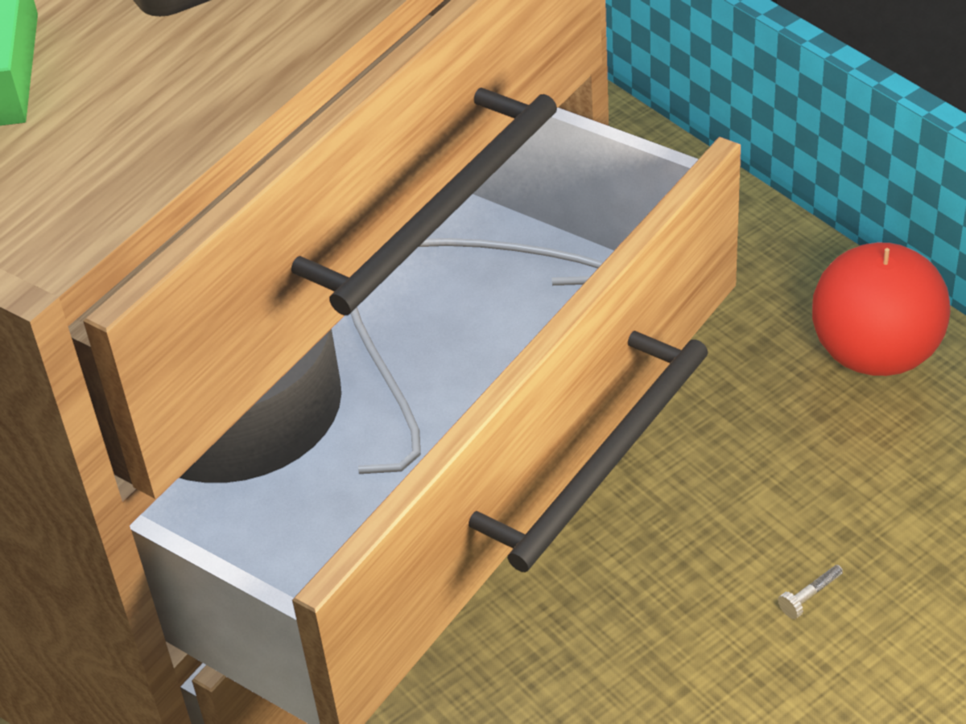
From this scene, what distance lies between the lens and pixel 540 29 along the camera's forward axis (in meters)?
0.878

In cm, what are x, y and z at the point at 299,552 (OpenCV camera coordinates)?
(-8.4, 8.8, 88.0)

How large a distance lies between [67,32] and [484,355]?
0.275m

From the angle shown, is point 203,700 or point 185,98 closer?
point 185,98

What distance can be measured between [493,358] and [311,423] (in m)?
0.103

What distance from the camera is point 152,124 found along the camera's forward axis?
0.751 meters

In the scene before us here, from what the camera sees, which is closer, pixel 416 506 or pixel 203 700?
pixel 416 506

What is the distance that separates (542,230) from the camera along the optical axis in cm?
102.7

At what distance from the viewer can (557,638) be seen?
0.996m

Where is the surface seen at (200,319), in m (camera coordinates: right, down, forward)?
(-0.110, -0.016, 0.740)

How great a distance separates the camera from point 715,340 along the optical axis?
45.00 inches

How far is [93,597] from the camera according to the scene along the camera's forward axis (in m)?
0.803

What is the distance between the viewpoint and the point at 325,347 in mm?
909

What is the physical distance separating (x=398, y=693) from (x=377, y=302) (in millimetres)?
203

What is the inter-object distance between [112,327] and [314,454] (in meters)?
0.240

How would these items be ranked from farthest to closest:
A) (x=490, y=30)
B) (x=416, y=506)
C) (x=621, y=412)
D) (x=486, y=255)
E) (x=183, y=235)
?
(x=486, y=255), (x=621, y=412), (x=490, y=30), (x=416, y=506), (x=183, y=235)

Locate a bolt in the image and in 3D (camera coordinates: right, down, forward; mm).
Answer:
(796, 600), at (162, 123, 986)

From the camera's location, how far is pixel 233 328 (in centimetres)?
76.1
